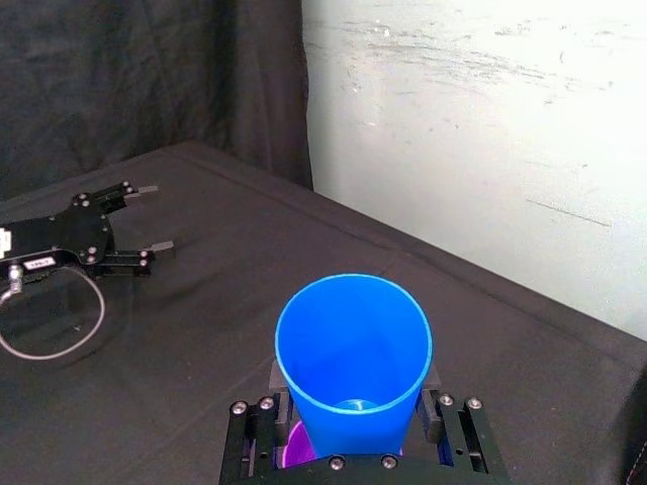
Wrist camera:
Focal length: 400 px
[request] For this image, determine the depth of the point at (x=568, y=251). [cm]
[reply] 63.1 centimeters
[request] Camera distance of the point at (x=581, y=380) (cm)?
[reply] 32.5 centimeters
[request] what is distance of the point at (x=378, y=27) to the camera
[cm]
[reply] 71.3 centimeters
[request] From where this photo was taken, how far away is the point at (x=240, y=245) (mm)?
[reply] 517 millimeters
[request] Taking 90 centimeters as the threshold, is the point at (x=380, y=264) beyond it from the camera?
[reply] no
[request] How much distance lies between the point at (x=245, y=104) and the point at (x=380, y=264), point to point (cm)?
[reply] 55.3 centimeters
